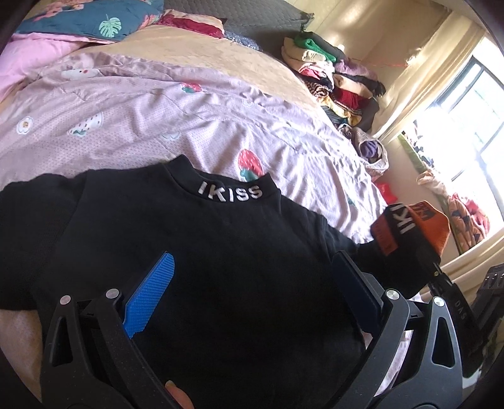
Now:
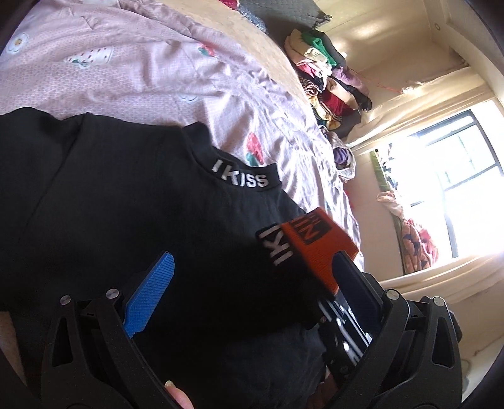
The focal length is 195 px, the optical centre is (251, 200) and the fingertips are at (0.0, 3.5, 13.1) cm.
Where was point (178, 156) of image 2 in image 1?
[164, 187]
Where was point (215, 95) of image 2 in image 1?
[202, 126]
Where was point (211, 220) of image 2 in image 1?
[200, 235]
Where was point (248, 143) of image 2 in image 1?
[240, 161]
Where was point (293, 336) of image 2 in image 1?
[309, 343]
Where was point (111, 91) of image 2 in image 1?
[107, 148]
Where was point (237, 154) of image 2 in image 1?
[227, 174]
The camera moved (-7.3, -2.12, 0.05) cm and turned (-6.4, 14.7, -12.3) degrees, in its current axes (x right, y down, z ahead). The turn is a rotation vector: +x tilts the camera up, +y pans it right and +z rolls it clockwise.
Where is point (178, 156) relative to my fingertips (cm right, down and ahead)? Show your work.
In image 1: (164, 187)
Lens distortion: small
With the camera's turn undone = (164, 187) rotated by (6.4, -14.7, 12.3) degrees = (101, 133)
Shift in x = 101 - 178 = -77 px
Pixels from centre = 101 - 251 = -150 px
Depth = (focal length * move right - pixels from centre * move ahead) / shift = (195 * (-7.3) - (-150) * 0.05) / (-77) = (-1423.5 - (-7.5)) / (-77) = -1416 / (-77) = 18.4 cm
Right of the camera ≈ -7.4 cm
Down from the camera ≈ -4.5 cm
From the fingertips = (right, down, depth) - fingertips = (-7.4, -4.5, 18.4) - (0.0, 3.5, 13.1) = (-7.4, -8.0, 5.3) cm
Would the fingertips close on that exact spot? no
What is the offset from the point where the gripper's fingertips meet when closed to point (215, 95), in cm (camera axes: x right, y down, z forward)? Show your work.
In image 1: (202, 126)
Lens distortion: large, but it mostly cancels out here
With the camera's turn undone = (202, 126) rotated by (6.4, -14.7, 12.3) degrees = (163, 75)
Shift in x = 163 - 215 = -52 px
Pixels from centre = 163 - 251 = -88 px
Depth = (focal length * move right - pixels from centre * move ahead) / shift = (195 * (-7.3) - (-88) * 0.05) / (-52) = (-1423.5 - (-4.4)) / (-52) = -1419.1 / (-52) = 27.3 cm
Right of the camera ≈ -5.8 cm
Down from the camera ≈ -16.7 cm
From the fingertips = (right, down, depth) - fingertips = (-5.8, -16.7, 27.3) - (0.0, 3.5, 13.1) = (-5.8, -20.2, 14.2) cm
Would the fingertips close on that exact spot? no
